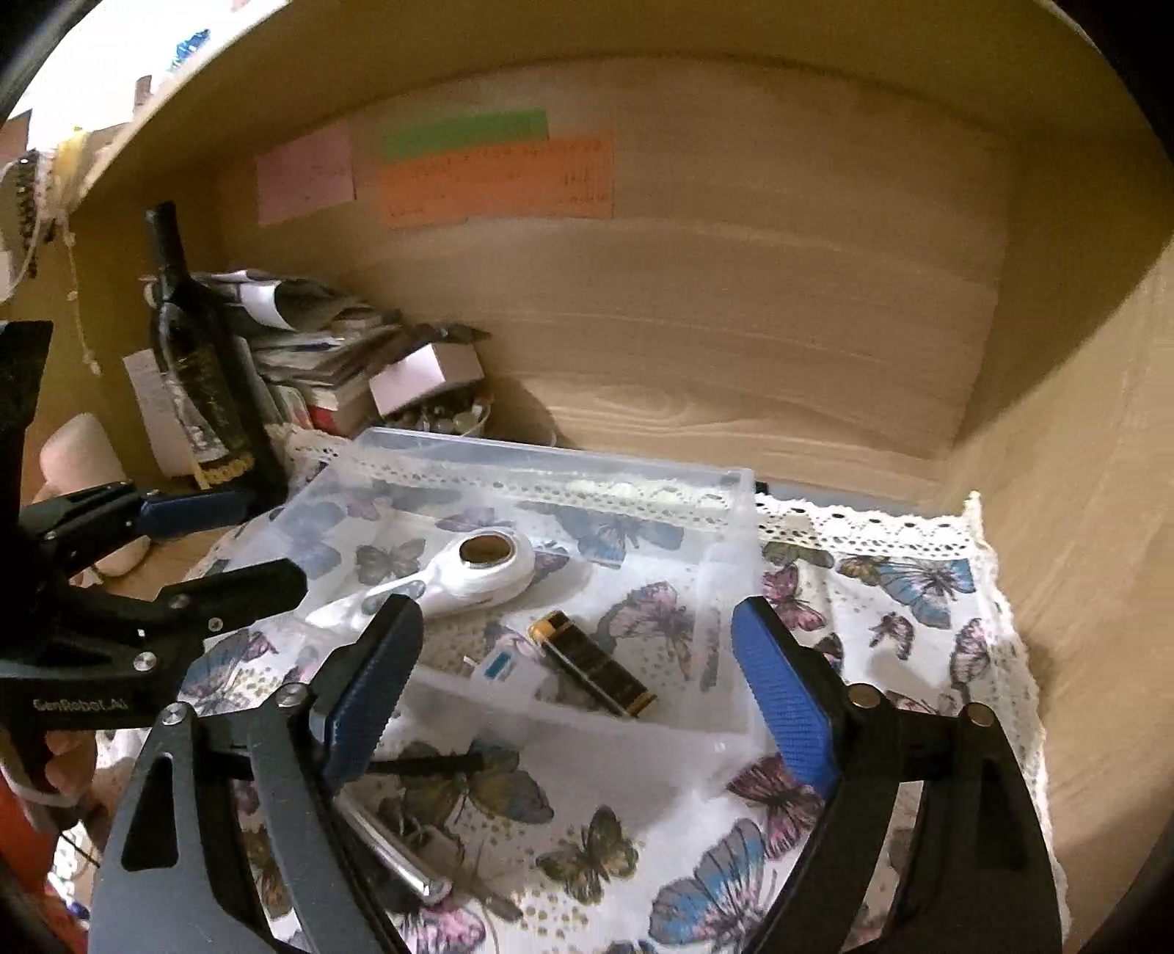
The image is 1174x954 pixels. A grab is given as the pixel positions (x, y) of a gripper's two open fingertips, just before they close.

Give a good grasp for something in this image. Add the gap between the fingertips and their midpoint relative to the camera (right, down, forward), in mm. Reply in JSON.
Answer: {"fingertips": [[507, 744], [515, 641]], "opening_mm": 55, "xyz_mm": [-30, 93, 192]}

